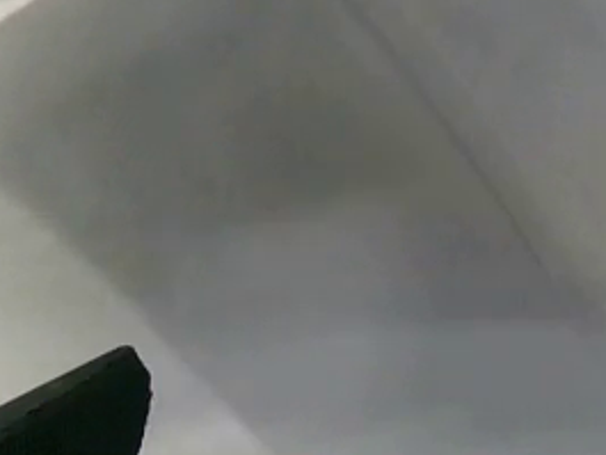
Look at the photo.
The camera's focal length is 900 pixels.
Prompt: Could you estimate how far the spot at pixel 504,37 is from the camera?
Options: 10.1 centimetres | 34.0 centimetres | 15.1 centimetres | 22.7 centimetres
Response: 15.1 centimetres

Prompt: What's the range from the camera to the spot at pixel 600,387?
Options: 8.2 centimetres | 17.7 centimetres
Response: 17.7 centimetres

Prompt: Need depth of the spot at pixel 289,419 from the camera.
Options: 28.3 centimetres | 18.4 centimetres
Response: 18.4 centimetres

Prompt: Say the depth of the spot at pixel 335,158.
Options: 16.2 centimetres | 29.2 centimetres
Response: 16.2 centimetres

